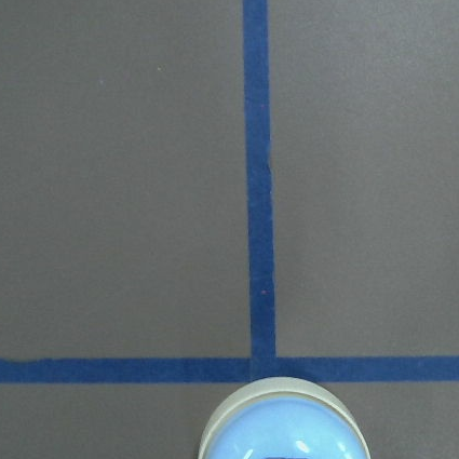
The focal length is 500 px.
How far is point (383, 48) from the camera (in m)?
0.198
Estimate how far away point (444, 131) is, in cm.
19.7
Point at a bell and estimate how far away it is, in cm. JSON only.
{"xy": [284, 427], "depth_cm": 16.2}
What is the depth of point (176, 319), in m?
0.195
